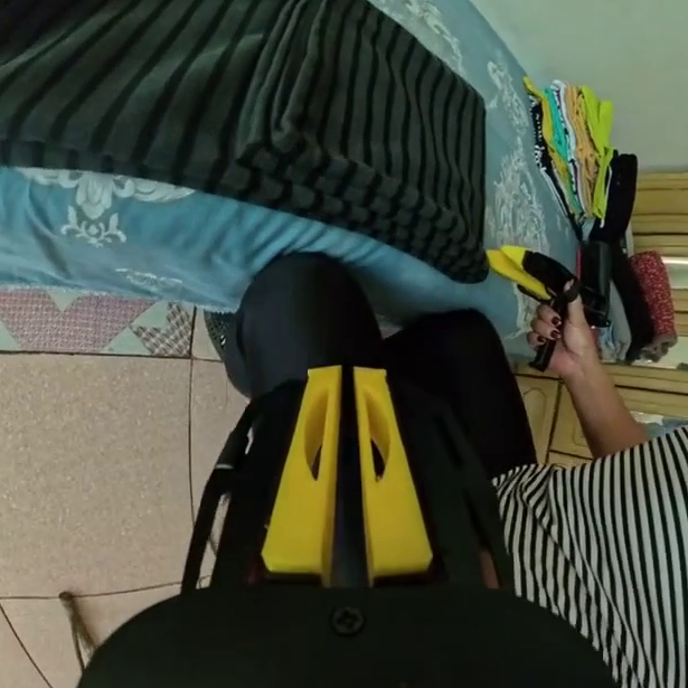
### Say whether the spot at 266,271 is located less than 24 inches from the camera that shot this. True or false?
true

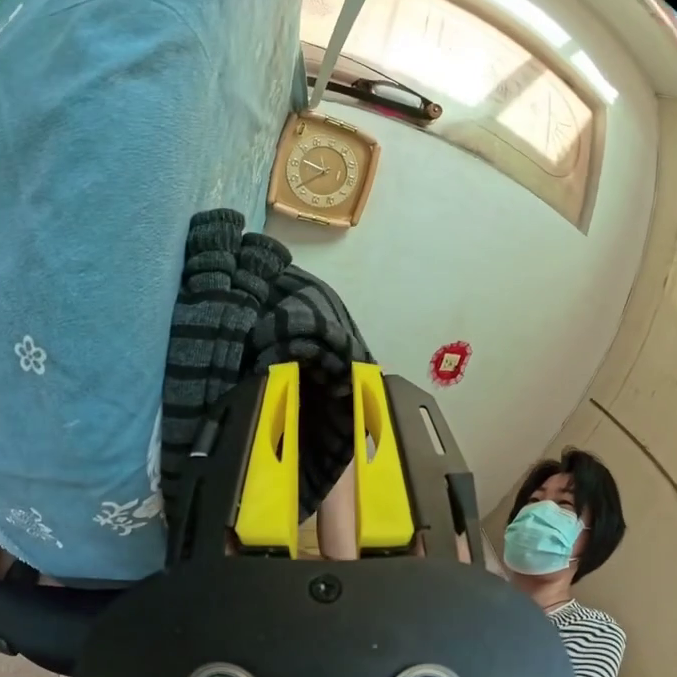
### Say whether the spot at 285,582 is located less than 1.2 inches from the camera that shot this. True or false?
false

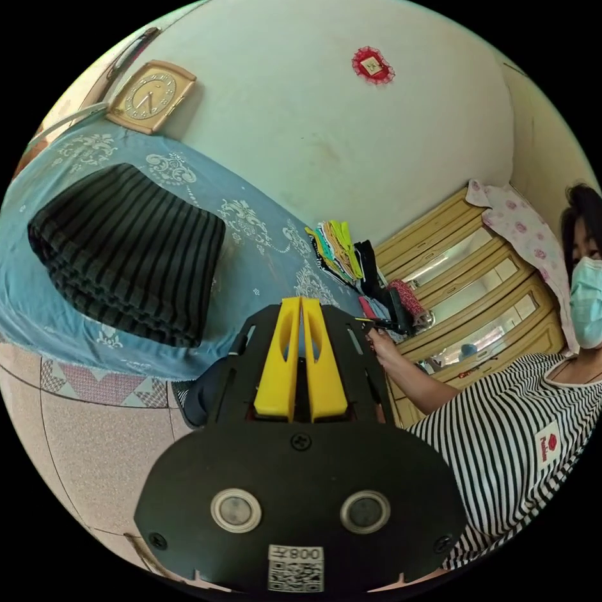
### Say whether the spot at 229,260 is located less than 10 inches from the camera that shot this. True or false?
false

